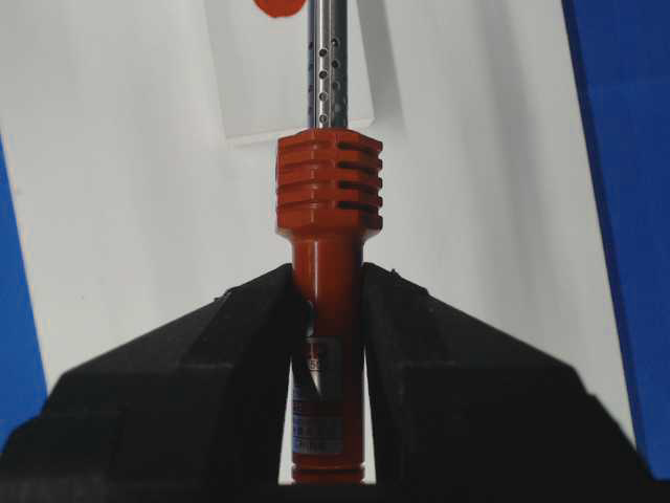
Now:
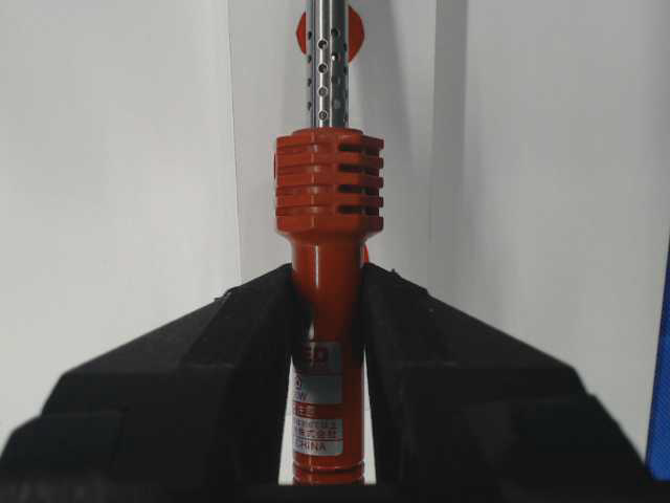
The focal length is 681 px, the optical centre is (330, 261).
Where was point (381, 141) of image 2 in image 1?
moved
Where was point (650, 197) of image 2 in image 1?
out of view
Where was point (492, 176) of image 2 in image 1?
out of view
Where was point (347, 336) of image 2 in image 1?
moved
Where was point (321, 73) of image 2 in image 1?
moved
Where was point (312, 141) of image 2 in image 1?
moved
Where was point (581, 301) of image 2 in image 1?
[482, 41]
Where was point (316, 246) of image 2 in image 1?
moved
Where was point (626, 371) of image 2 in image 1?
[535, 98]
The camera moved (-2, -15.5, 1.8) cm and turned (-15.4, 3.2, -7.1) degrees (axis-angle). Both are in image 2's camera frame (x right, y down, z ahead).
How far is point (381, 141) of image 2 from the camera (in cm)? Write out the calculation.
In image 1: it moved, so can't triangulate
Depth ≈ 15.3 cm
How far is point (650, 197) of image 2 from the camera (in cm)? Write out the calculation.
In image 1: out of view, so can't triangulate
Depth ≈ 20.5 cm
